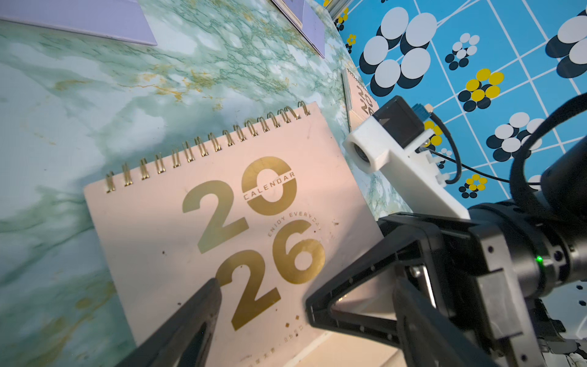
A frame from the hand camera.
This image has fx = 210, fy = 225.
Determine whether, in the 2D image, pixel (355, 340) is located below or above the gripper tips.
below
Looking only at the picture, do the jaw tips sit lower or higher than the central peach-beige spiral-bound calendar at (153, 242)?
lower
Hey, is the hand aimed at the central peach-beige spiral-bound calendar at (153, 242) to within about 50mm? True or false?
false
